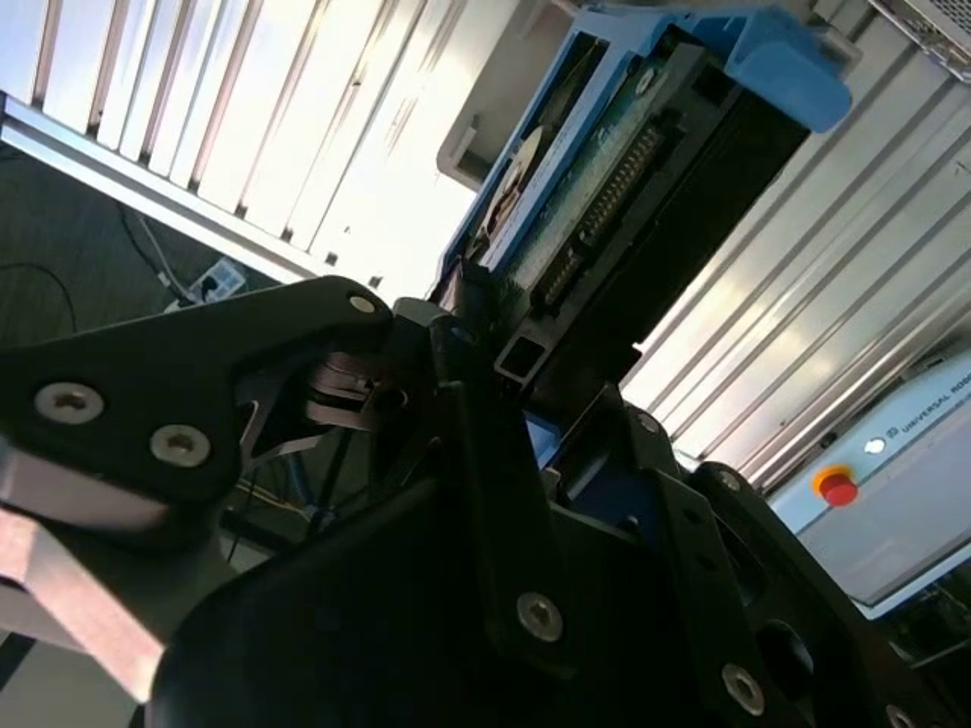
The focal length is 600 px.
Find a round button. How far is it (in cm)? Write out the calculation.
Position in the image: (838, 489)
Edge pixels: (820, 489), (857, 489)
Span in the image = 857 - 820 = 37 px
True span ~ 3.2 cm
Depth = focal length * true span / span in the image = 600 * 3.2 / 37 = 51.9 cm
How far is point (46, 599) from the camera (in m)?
0.069
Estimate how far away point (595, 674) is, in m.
0.070
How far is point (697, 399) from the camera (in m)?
0.561
